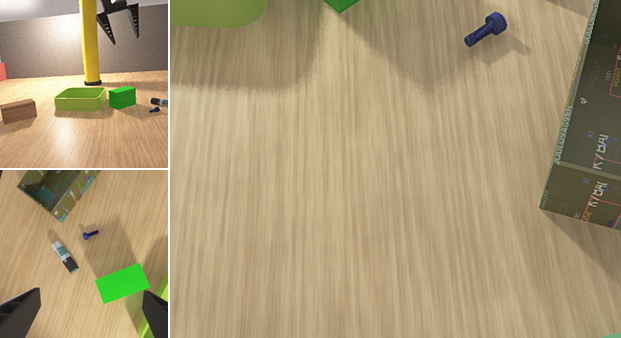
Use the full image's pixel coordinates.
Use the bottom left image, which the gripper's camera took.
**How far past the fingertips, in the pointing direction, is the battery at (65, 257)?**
roughly 204 millimetres

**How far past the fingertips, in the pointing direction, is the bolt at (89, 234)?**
roughly 221 millimetres

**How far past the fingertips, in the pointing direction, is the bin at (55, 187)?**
roughly 275 millimetres

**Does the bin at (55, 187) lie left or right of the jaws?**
left

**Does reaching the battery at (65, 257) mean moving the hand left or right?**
left

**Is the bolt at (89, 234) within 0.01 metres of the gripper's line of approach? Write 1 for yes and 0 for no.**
0

